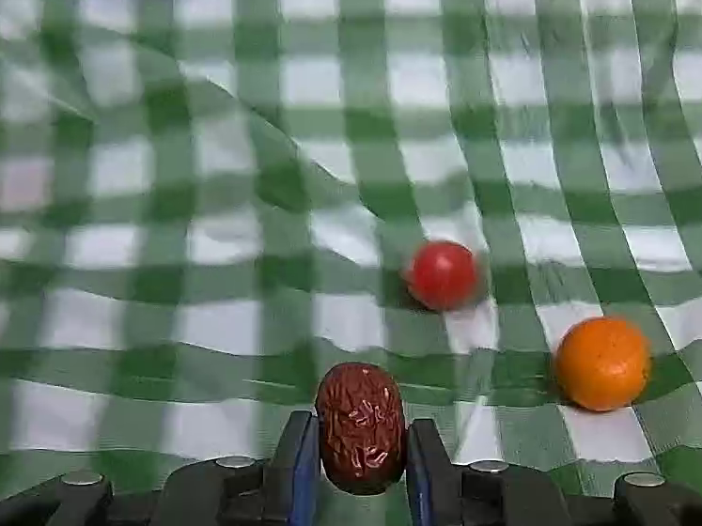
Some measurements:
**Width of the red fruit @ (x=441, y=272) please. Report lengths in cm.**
3.1 centimeters

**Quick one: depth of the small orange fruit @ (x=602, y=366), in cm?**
25.6 centimeters

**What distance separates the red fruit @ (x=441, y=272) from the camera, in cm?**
29.7 centimeters

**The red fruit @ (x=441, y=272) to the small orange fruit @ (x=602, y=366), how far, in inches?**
3.1 inches

